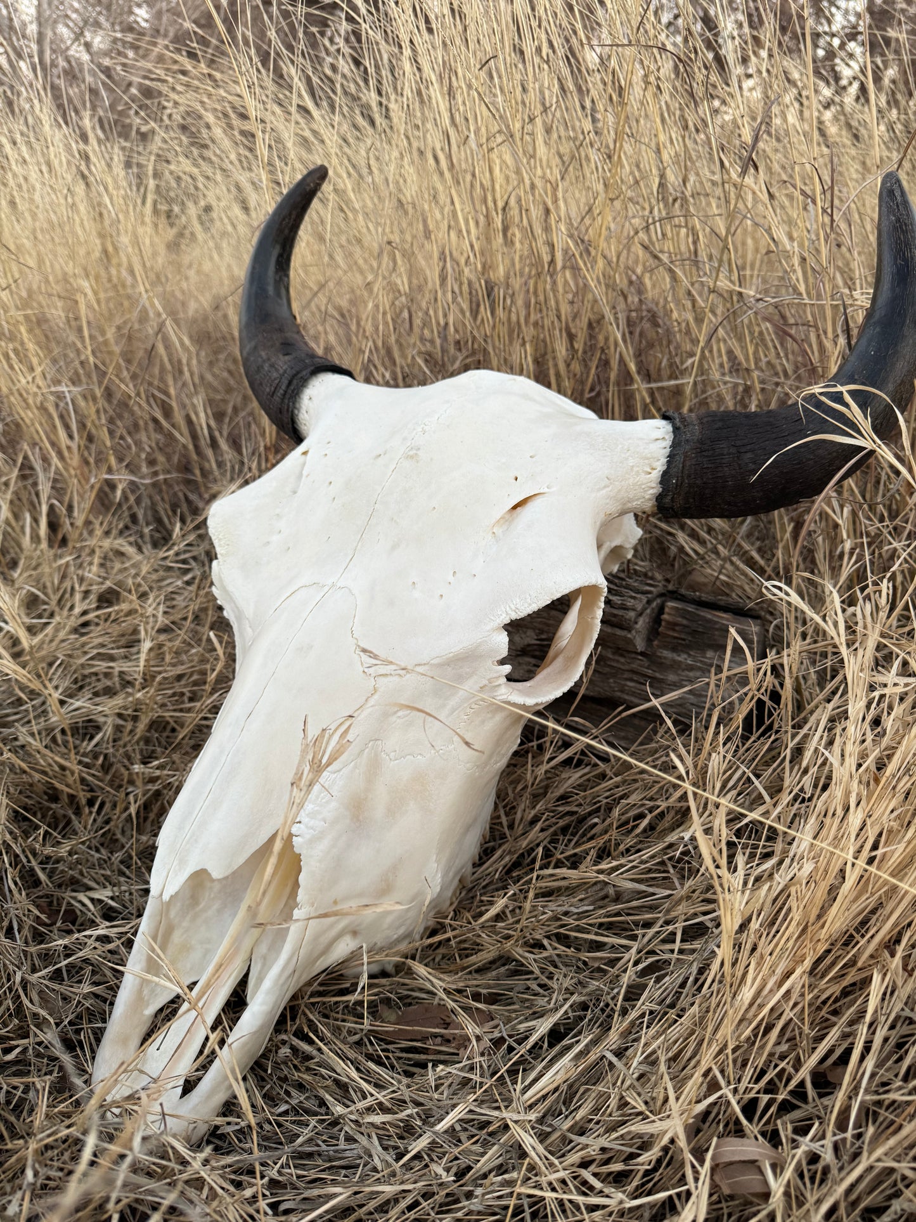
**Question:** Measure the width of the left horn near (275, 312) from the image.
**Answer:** Looks like 9.2 cm.

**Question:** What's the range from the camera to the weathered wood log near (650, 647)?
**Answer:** 94.4 cm or so.

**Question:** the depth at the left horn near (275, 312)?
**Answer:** Roughly 97.1 cm.

